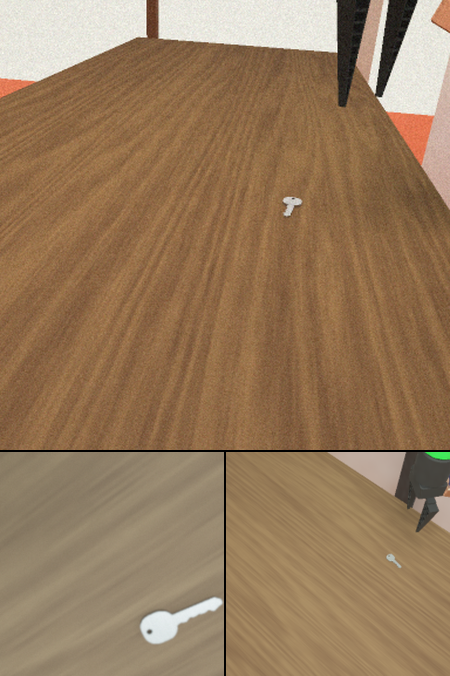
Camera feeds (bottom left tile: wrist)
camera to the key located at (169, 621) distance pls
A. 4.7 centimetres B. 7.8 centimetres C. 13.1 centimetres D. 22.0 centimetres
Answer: D. 22.0 centimetres
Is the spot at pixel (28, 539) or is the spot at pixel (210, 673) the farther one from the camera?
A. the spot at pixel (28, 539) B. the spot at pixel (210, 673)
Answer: B. the spot at pixel (210, 673)
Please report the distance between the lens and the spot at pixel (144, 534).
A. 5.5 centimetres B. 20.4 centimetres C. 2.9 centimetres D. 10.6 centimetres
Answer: B. 20.4 centimetres
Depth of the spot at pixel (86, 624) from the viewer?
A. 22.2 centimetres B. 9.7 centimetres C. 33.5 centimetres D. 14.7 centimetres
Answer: A. 22.2 centimetres
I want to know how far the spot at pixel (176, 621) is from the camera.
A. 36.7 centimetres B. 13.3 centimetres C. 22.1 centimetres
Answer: C. 22.1 centimetres
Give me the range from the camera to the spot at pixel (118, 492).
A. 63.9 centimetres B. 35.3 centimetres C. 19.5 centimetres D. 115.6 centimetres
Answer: C. 19.5 centimetres
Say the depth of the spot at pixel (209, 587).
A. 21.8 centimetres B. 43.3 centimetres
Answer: A. 21.8 centimetres
